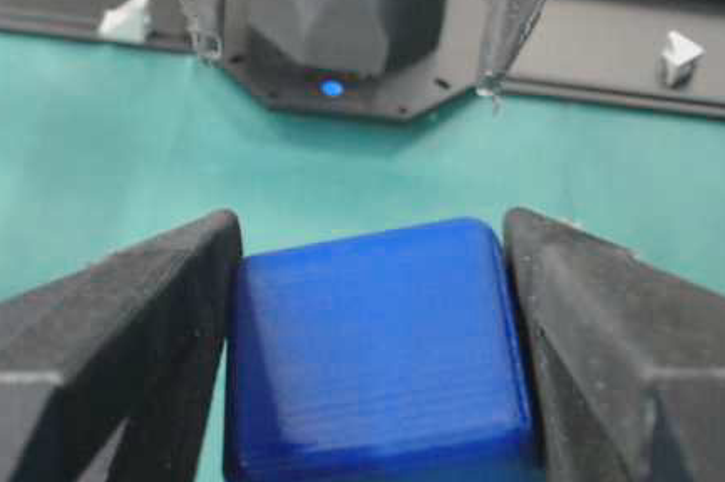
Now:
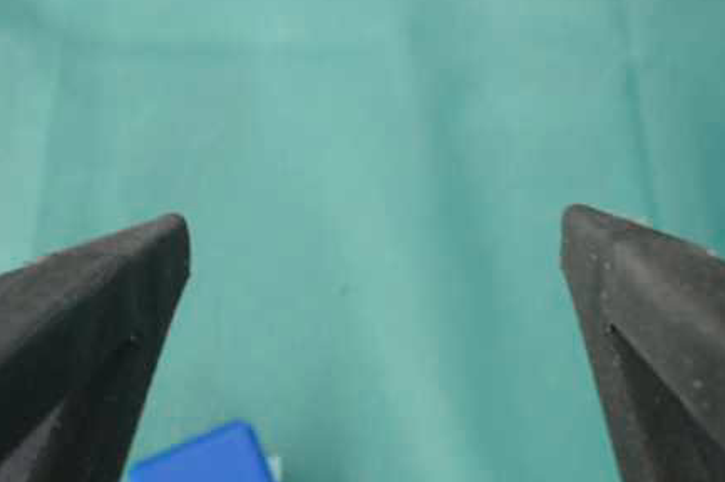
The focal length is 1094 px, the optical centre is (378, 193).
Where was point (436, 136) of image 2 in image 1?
hidden
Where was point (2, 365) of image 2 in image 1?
on the gripper
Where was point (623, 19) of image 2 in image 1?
hidden
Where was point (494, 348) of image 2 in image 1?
out of view
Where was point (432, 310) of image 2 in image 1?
out of view
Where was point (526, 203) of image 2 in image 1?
out of view
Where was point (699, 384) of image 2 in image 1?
on the gripper
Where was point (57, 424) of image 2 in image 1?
on the gripper
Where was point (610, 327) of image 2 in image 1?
on the gripper
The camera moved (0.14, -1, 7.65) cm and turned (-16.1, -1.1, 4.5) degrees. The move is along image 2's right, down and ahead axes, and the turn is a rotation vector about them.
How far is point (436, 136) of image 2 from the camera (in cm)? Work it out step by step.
Same point in image 1: hidden, so can't triangulate
Depth by eye ≈ 44.3 cm
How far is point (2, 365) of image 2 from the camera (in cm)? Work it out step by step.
Same point in image 1: it moves with the camera, so can't triangulate
Depth by eye ≈ 9.7 cm
